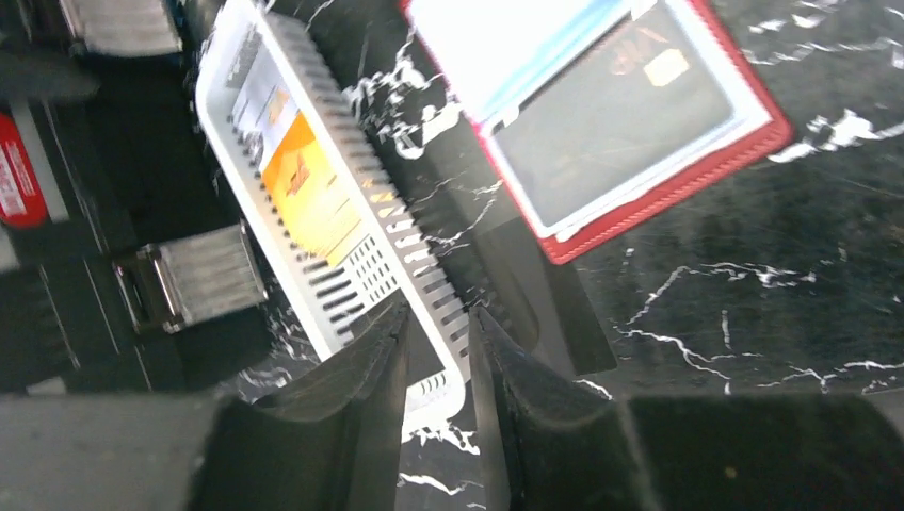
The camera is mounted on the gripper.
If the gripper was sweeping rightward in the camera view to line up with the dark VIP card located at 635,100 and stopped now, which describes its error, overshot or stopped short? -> Stopped short
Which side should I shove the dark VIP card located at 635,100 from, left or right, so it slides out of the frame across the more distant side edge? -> Right
